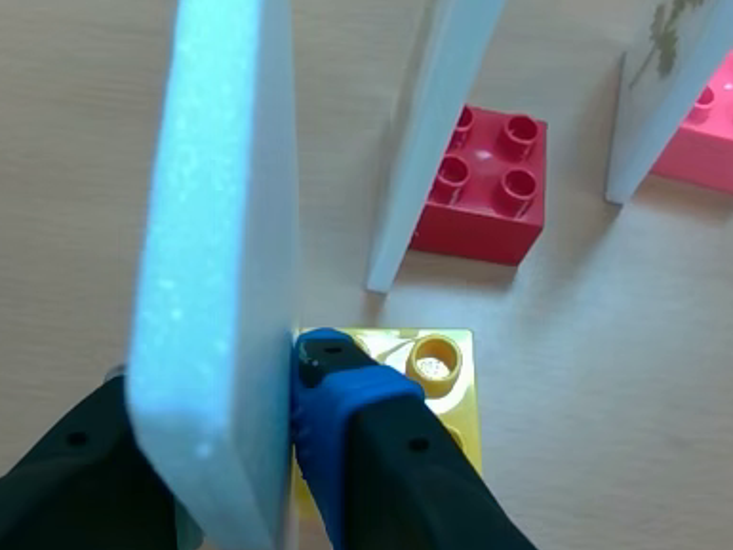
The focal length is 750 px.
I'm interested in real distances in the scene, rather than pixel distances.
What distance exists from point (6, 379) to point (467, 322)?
0.12 meters

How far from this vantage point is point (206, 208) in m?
0.06

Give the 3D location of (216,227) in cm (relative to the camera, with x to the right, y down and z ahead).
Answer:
(-1.3, -0.4, 6.4)

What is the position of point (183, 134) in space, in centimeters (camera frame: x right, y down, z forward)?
(-1.6, -1.3, 6.8)

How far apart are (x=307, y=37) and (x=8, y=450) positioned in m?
0.15

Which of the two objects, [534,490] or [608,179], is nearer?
[534,490]

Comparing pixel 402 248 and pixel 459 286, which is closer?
pixel 402 248

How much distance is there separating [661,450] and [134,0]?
0.20 meters

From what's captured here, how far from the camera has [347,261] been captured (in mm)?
199

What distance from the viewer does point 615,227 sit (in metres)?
0.21

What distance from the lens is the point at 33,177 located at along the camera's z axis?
0.20 meters

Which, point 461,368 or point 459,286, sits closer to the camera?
point 461,368

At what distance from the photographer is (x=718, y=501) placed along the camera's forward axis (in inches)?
6.98

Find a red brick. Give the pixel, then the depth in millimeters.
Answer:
(486, 179), 186 millimeters

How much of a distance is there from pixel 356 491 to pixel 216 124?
5.5cm

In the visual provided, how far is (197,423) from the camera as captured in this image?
0.189 feet

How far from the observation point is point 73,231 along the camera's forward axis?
196mm

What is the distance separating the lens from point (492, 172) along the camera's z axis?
0.616ft

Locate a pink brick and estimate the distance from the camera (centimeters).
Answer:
(728, 122), 19.9 centimeters
